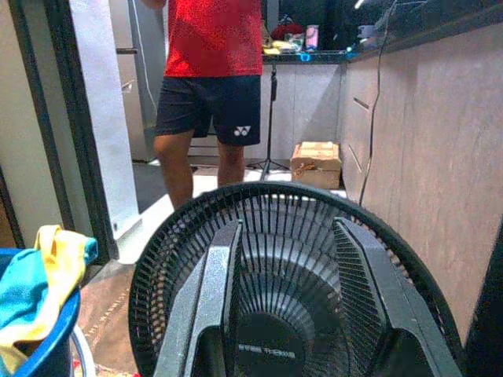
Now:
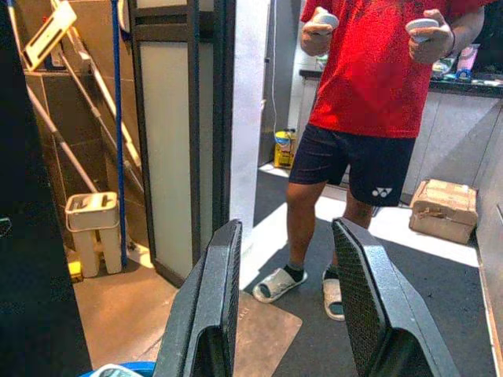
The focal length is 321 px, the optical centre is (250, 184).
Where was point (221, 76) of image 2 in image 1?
[58, 31]
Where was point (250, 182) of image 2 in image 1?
[123, 152]
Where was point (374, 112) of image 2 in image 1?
[218, 53]
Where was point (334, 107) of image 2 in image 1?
[182, 54]
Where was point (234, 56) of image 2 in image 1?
[70, 10]
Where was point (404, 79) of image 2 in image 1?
[236, 20]
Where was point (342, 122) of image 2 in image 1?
[192, 67]
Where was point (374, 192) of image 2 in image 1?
[236, 132]
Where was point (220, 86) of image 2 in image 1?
[60, 41]
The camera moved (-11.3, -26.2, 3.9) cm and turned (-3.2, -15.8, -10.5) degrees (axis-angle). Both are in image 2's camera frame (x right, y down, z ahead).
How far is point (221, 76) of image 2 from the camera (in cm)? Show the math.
Match in image 1: (58, 31)
Lens distortion: small
Without the rotation = (58, 31) rotated by (3.2, 15.8, 10.5) degrees = (188, 3)
Shift in y = 3 - 76 = -73 px
Pixels from centre = 3 - 184 = -181 px
Depth = (focal length * move down - pixels from centre * move ahead) / shift = (321 * (-26.2) - (-181) * 3.9) / (-73) = (-8410.2 - (-705.9)) / (-73) = -7704.3 / (-73) = 105.5 cm
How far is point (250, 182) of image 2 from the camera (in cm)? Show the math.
Match in image 1: (123, 152)
Lens distortion: small
Without the rotation = (123, 152) rotated by (3.2, 15.8, 10.5) degrees = (225, 123)
Shift in y = 123 - 182 = -59 px
Pixels from centre = 123 - 184 = -61 px
Depth = (focal length * move down - pixels from centre * move ahead) / shift = (321 * (-26.2) - (-61) * 3.9) / (-59) = (-8410.2 - (-237.9)) / (-59) = -8172.3 / (-59) = 138.5 cm
